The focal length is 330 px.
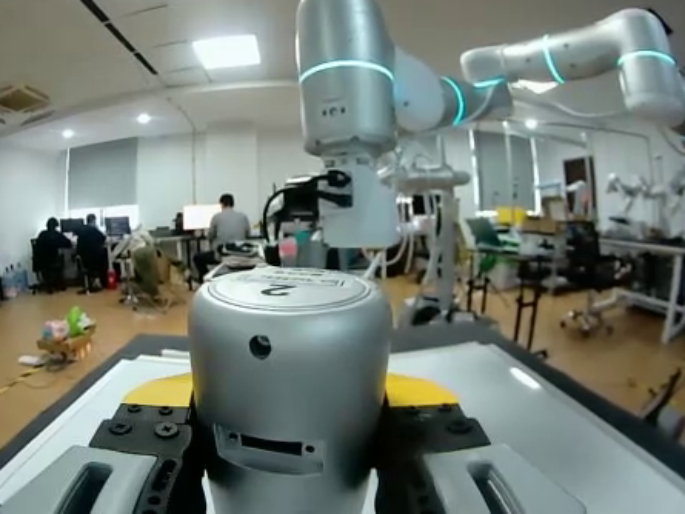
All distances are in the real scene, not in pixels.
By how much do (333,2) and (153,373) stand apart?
1.701 feet

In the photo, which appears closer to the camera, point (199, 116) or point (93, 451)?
point (93, 451)

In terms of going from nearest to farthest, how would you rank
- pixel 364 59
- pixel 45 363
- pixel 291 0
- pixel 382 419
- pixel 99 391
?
pixel 382 419 < pixel 364 59 < pixel 99 391 < pixel 45 363 < pixel 291 0

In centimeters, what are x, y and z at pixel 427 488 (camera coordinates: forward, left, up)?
(5.3, -1.9, -4.7)

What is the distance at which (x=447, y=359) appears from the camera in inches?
17.99

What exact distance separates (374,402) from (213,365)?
0.134 feet

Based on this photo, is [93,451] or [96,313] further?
[96,313]

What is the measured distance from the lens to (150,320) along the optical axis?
2789mm

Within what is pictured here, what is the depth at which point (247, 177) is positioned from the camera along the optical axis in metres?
4.557

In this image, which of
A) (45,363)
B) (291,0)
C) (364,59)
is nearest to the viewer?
(364,59)

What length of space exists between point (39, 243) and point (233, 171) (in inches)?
130.16

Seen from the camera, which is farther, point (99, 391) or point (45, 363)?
point (45, 363)

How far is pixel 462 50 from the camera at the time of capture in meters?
2.686

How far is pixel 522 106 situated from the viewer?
386.5 centimetres

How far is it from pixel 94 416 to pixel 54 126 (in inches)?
199.36

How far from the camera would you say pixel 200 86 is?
3.194m

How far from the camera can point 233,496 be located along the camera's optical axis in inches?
2.72

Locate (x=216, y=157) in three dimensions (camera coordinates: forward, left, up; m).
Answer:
(4.425, 1.854, 1.477)

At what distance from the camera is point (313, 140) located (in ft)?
0.956

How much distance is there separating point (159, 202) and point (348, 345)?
5.124 m

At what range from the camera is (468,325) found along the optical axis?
593 mm

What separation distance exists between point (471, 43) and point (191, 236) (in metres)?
4.181

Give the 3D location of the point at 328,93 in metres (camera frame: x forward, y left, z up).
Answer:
(0.271, 0.009, 0.149)
